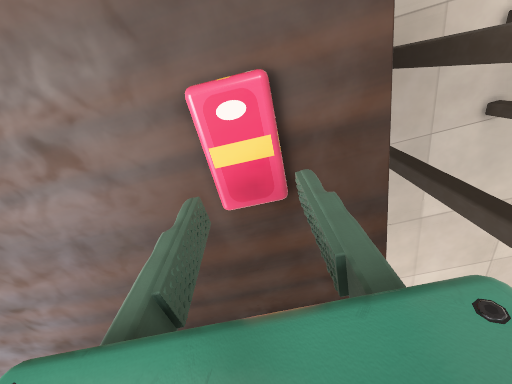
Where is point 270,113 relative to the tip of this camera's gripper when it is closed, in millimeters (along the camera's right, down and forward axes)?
(13, -52, -5)

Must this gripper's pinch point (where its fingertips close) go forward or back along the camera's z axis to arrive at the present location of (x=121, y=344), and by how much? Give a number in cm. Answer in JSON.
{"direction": "back", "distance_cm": 9.8}

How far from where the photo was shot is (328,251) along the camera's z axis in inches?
3.03

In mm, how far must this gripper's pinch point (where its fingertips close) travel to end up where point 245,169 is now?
22

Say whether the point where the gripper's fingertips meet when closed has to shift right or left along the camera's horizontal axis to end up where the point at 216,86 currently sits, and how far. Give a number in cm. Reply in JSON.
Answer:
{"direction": "left", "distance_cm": 2.1}

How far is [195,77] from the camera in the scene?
14.1 cm

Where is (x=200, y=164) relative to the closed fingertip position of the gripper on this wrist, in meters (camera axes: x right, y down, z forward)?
(-0.040, -0.022, 0.023)

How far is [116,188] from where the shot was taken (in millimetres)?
176

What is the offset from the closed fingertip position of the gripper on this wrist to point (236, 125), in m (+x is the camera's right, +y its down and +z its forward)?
(-0.009, -0.045, -0.002)

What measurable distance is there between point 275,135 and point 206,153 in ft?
0.164

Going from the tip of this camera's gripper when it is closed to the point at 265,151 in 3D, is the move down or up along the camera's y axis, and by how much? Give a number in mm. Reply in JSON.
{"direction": "up", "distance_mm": 29}

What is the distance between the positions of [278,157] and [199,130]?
0.058 meters

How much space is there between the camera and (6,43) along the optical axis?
0.129 m

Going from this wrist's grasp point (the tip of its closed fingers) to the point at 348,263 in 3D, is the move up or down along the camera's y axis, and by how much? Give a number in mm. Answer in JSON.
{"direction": "down", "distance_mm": 22}

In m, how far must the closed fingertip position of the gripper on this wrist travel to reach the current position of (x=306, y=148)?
0.057

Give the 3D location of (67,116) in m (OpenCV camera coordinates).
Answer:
(-0.130, -0.052, 0.149)

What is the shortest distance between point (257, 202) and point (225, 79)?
89 mm

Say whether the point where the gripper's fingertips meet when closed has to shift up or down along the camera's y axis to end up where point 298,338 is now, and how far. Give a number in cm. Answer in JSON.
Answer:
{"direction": "down", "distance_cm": 2.6}

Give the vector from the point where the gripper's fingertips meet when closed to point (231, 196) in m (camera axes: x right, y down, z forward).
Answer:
(-0.015, 0.003, 0.023)

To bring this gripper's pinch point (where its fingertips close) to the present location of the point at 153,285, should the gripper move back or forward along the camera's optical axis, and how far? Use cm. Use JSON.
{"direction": "back", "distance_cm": 6.7}
